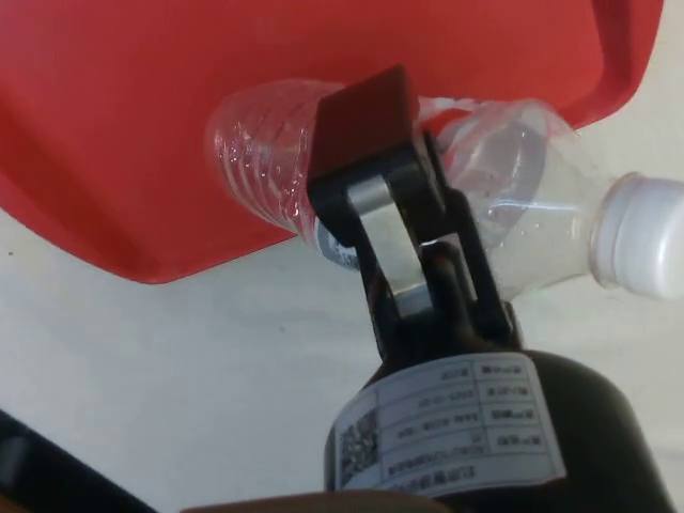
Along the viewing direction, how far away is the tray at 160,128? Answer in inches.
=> around 15.5 in
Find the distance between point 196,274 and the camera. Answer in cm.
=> around 47.9 cm
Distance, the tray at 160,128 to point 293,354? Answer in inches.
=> around 9.0 in
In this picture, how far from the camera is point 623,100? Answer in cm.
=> around 36.9 cm
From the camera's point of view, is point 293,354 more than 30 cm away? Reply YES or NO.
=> YES
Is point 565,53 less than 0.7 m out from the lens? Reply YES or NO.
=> YES
